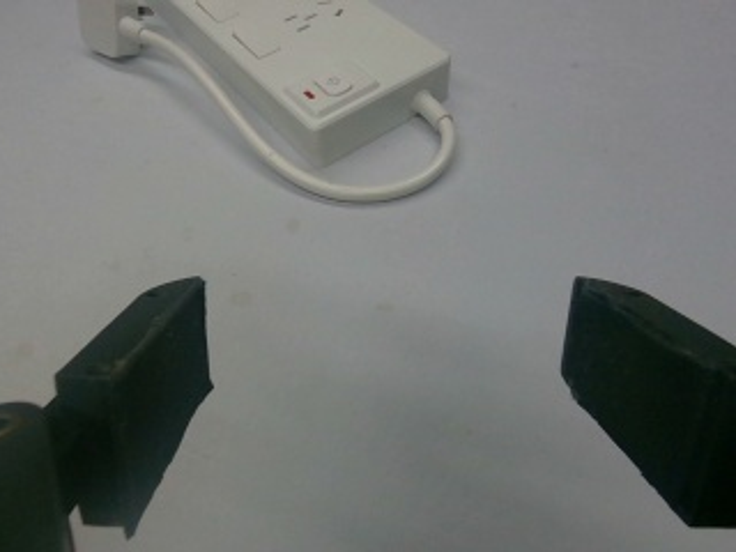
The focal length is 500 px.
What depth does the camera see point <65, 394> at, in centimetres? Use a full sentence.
From the viewpoint of this photo, point <65, 394> is 6.4 cm away.
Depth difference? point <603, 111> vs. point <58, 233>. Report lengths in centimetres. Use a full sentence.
The camera's distance to point <603, 111> is greater than its distance to point <58, 233> by 4.5 cm.
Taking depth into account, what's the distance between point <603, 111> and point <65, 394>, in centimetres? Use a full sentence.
The 3D distance between point <603, 111> and point <65, 394> comes to 28.1 cm.
